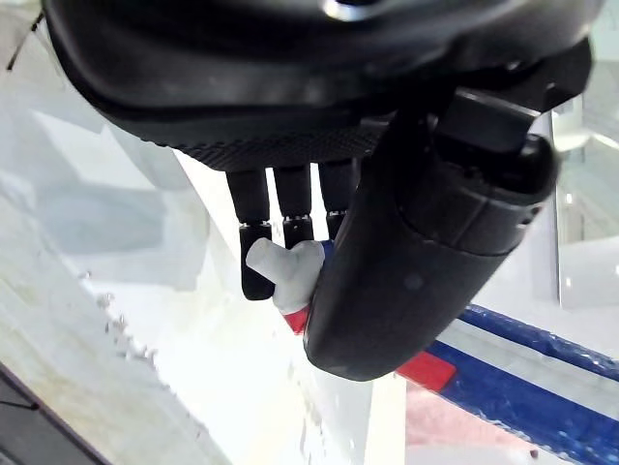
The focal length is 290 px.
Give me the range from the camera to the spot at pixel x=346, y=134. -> 7.4 cm
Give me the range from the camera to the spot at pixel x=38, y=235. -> 13.5 cm
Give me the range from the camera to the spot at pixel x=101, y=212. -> 16.0 cm
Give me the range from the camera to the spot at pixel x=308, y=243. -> 11.0 cm
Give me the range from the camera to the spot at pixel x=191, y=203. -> 21.7 cm
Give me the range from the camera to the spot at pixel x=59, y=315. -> 14.8 cm
